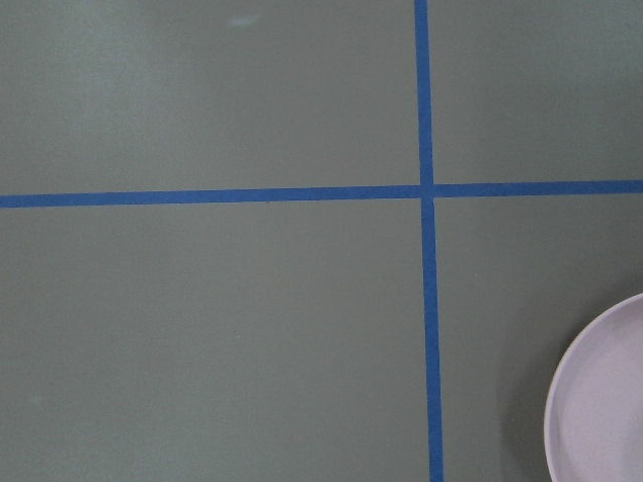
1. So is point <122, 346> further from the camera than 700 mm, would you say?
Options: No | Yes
No
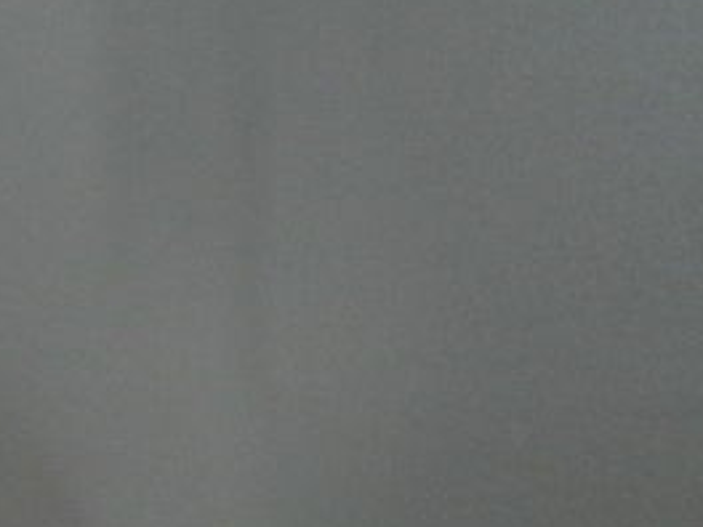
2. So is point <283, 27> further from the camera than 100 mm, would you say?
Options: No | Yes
Yes
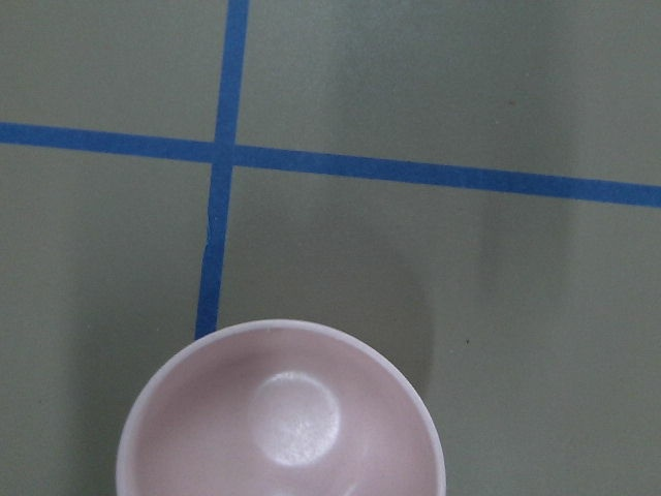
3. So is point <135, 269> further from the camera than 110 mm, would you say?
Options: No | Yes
Yes
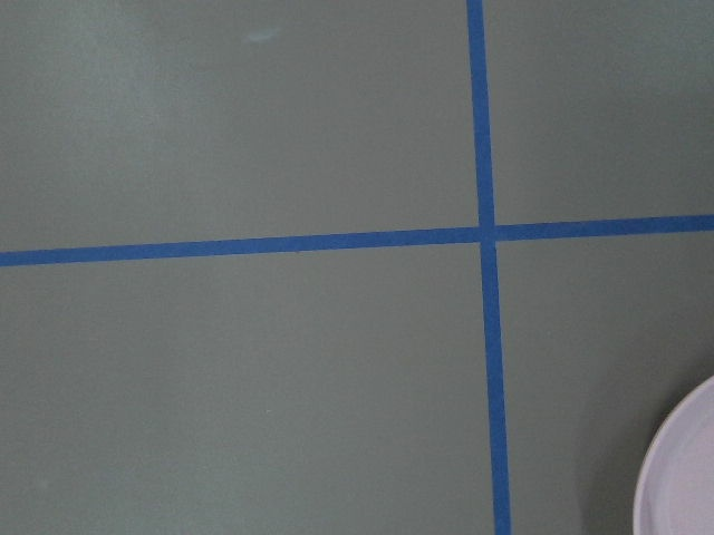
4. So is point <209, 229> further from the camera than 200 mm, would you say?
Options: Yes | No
Yes
